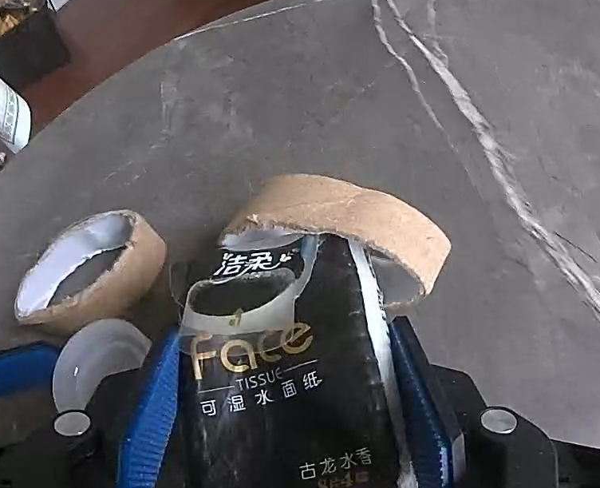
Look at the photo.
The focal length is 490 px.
Compared to the spot at pixel (588, 83), how much farther from the lens is the spot at pixel (61, 200)?
[A] 2.9 in
[B] 1.5 in
B
The spot at pixel (323, 210) — depth?
[A] 4.8 in
[B] 7.9 in
A
Distance from the spot at pixel (162, 154) to the spot at pixel (242, 144)?
[A] 1.5 in
[B] 4.2 in
[C] 2.5 in
A
If I drew a straight line from the spot at pixel (268, 449) to the spot at pixel (259, 350), how long would it be (inches)?
0.9 in.
What's the z-distance of the spot at pixel (268, 449) from the camera?
[A] 11.1 in
[B] 6.6 in
[C] 2.3 in
[D] 3.9 in
D
Is the spot at pixel (162, 154) or is the spot at pixel (259, 350) the farther one from the camera?
[A] the spot at pixel (162, 154)
[B] the spot at pixel (259, 350)
A
Guess how far the spot at pixel (242, 144) is from the lens.
[A] 7.8 in
[B] 3.9 in
[C] 15.9 in
[D] 1.9 in
A
Roughly how far is the spot at pixel (588, 83) from the spot at pixel (61, 200) in the actual scene?
[A] 19.0 in
[B] 9.4 in
B
